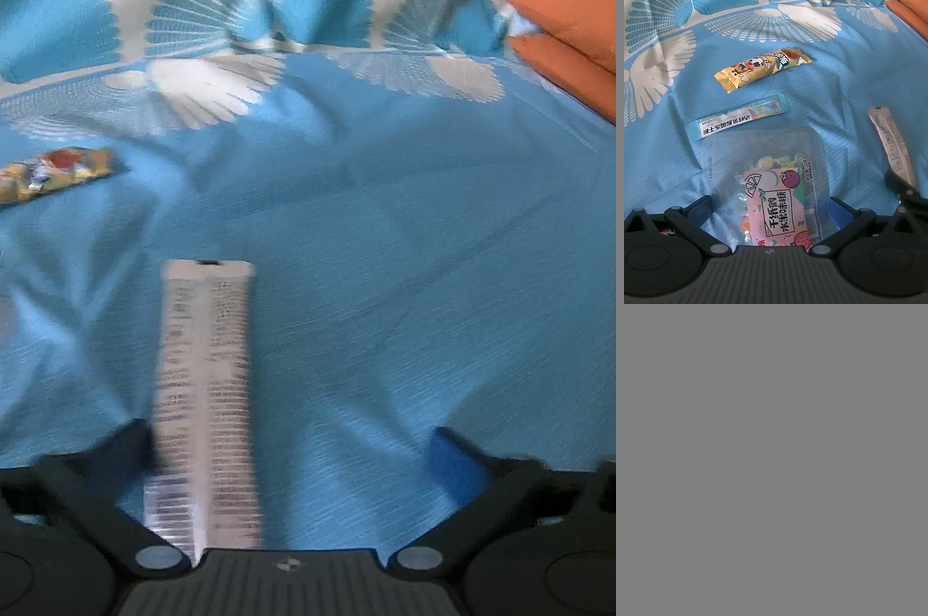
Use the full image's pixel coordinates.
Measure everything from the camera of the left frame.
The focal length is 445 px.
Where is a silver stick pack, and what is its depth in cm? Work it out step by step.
Position in the image: (206, 378)
Opposite edges: (153, 409), (248, 409)
Span in the image = 248 − 153 = 95 px
Real span ≈ 3.5 cm
Distance from the camera = focal length × real span / span in the image = 445 × 3.5 / 95 = 16.4 cm
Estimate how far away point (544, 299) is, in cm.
20.1
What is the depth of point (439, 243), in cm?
22.2
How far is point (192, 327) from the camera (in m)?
0.177
